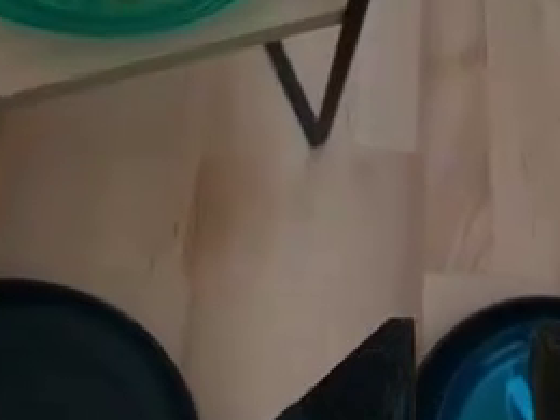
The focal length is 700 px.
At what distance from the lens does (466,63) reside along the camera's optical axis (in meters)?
0.482

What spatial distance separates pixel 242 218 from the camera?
0.427 meters

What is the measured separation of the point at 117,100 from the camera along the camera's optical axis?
44.6 cm

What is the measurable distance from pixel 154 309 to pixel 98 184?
3.15 inches

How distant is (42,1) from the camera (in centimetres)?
28.5

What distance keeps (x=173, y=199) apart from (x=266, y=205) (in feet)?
0.174

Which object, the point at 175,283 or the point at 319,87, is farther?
the point at 319,87

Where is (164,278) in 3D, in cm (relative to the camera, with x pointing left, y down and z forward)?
(6.2, 3.9, 41.0)

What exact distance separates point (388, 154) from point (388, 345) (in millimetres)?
367

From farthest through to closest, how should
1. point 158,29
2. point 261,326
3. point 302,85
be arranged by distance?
1. point 302,85
2. point 261,326
3. point 158,29

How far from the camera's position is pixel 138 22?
0.287 metres

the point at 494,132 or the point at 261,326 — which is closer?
the point at 261,326

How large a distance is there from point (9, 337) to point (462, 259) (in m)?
0.255

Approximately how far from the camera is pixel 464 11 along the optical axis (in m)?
0.496

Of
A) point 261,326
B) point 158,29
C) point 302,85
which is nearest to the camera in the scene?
point 158,29

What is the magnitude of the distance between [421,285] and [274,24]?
195 mm

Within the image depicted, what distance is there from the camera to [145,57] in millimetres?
290

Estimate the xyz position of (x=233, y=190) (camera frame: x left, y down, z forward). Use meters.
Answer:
(0.026, -0.011, 0.433)

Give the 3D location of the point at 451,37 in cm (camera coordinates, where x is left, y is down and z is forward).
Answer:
(-12.1, -12.3, 48.7)

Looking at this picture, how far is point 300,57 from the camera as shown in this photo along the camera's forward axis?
0.468m

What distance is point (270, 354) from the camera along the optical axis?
15.76 inches

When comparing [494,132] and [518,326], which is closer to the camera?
[518,326]

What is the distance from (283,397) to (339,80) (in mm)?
176
